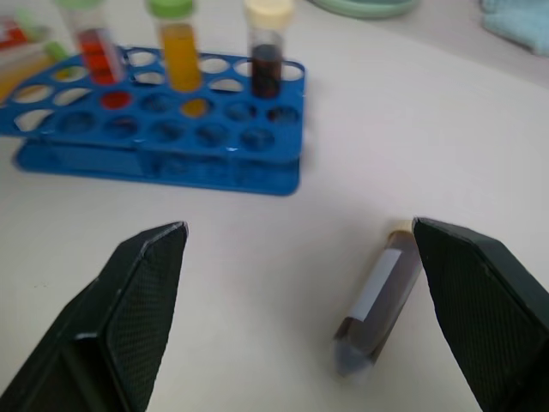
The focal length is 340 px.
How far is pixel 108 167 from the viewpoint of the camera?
0.893 feet

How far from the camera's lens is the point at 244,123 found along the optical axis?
269 mm

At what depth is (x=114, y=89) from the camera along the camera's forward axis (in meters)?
0.286

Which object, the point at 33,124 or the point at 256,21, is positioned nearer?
the point at 256,21

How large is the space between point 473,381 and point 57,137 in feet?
0.930

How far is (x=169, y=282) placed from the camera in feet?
0.277

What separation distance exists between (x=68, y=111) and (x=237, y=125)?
0.136m

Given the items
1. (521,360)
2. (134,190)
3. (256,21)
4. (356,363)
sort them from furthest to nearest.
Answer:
(134,190)
(256,21)
(356,363)
(521,360)

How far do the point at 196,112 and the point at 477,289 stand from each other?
10.03 inches

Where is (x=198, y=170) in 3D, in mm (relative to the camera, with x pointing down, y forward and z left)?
(-29, 284, 61)

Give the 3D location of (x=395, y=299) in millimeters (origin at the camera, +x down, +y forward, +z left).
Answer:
(54, 193, -71)

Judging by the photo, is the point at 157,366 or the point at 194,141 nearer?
the point at 157,366

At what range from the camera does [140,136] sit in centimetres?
25.4

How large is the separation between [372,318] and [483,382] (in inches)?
4.74

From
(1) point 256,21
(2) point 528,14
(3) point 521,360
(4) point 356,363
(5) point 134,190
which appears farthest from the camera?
(2) point 528,14

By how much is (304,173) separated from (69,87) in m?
0.213

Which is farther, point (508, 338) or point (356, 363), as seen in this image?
point (356, 363)

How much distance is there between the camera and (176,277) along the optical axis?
0.091m

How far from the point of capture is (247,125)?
0.873 ft

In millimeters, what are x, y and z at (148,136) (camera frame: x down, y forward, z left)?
(-52, 255, 93)

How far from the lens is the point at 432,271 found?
0.292 feet

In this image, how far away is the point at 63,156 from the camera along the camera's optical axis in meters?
0.265

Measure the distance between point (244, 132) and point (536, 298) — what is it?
22.6 centimetres
